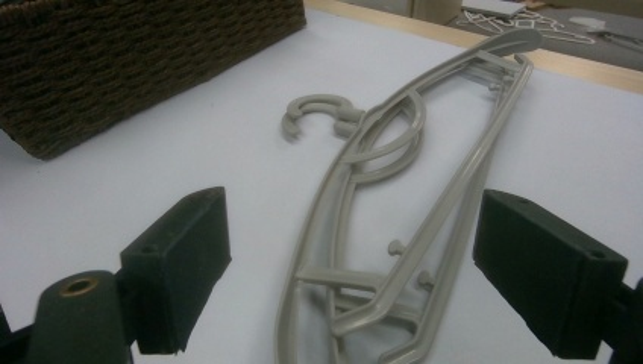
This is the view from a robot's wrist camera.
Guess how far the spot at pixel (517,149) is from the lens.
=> 11.1 inches
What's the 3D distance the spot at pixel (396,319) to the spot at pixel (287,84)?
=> 11.2 inches
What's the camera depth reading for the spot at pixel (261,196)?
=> 10.5 inches
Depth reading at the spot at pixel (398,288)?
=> 6.9 inches
